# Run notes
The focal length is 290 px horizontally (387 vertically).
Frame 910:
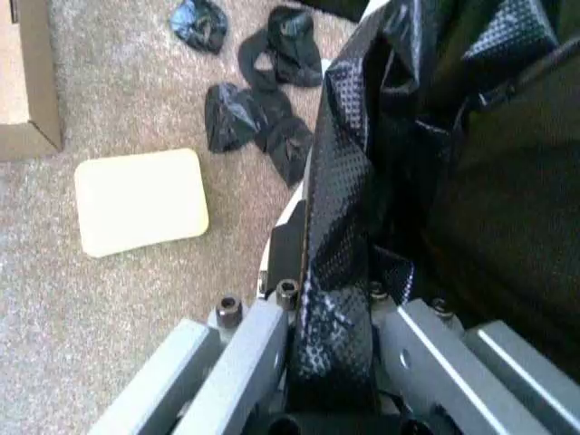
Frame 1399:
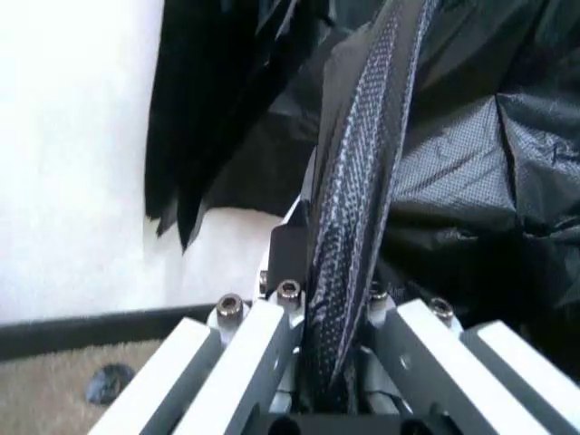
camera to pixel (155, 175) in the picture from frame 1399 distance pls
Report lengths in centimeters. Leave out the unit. 34
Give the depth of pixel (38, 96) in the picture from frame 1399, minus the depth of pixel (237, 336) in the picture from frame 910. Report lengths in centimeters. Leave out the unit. 24
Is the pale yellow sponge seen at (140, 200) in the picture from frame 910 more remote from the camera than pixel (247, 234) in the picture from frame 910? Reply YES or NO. NO
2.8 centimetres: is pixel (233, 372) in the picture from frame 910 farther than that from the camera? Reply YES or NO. YES
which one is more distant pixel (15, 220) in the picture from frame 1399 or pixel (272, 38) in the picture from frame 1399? pixel (15, 220) in the picture from frame 1399
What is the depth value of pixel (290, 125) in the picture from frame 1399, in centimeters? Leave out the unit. 42
